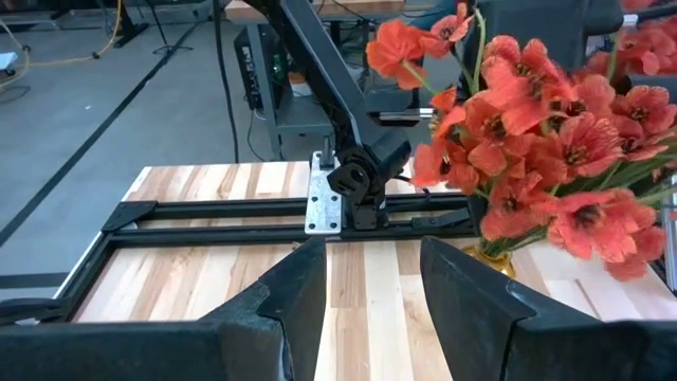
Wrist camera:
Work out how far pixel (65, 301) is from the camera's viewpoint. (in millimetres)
407
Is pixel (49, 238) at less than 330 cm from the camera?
Yes.
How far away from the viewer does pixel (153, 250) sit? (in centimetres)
48.6
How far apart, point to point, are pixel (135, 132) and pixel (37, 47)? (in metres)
2.615
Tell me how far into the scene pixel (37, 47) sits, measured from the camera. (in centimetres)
372.3
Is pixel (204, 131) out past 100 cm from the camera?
Yes.
